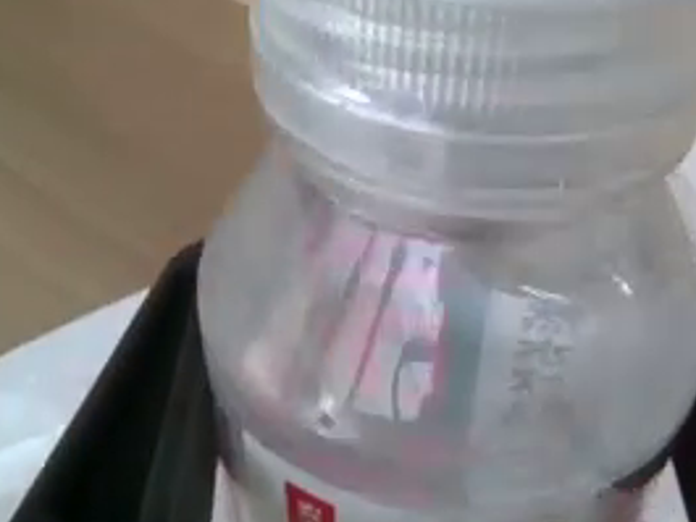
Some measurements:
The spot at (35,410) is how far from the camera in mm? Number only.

177

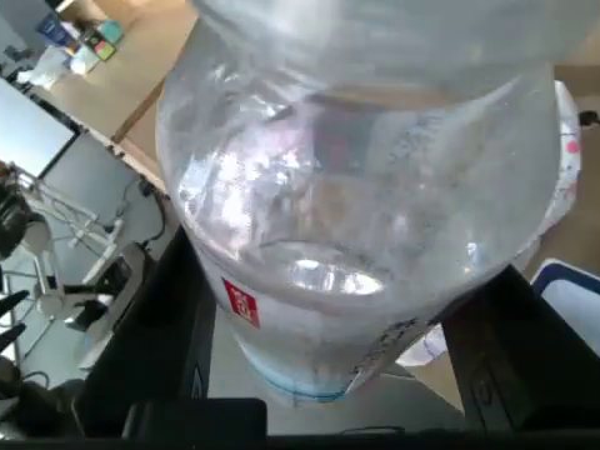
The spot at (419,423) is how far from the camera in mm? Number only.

1106

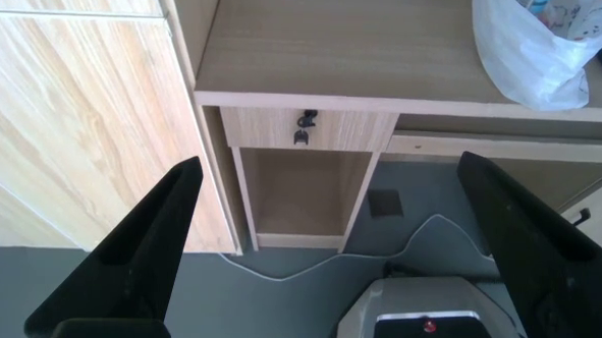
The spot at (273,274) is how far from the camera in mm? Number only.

1043

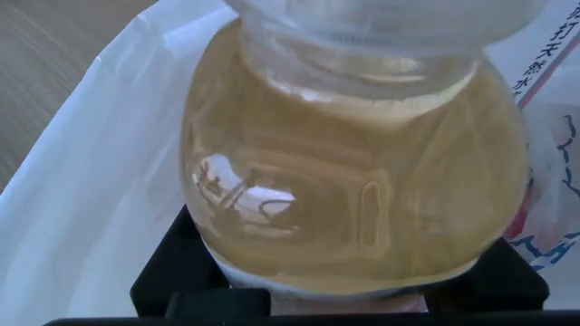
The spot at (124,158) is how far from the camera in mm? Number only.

132

